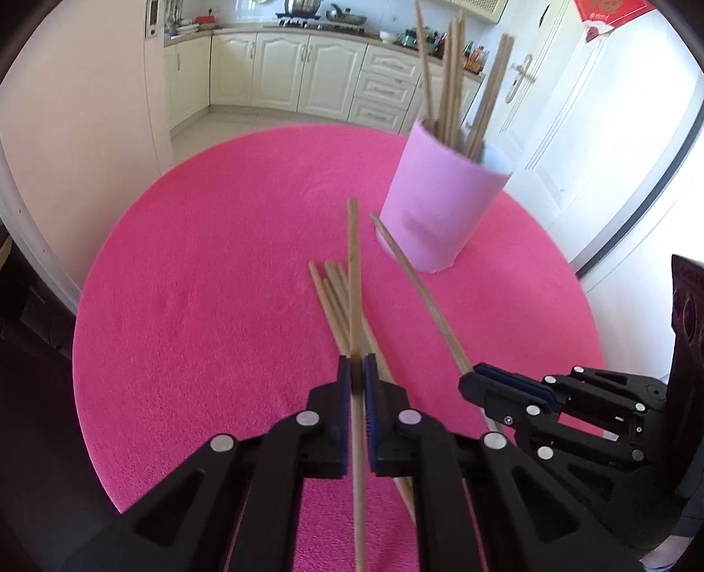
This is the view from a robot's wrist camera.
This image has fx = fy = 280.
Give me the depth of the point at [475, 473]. 2.5 inches.
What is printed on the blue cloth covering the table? The table's covering is bright pink rather than blue, and it looks plain with no print.
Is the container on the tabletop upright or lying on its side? It is standing upright, though it looks tilted because of the camera angle.
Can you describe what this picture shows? Black grippers hold or reach for thin wooden sticks over a round pink tabletop, where more sticks lie loose and others stand in a light purple cup, with a kitchen of cream cabinets in the background.
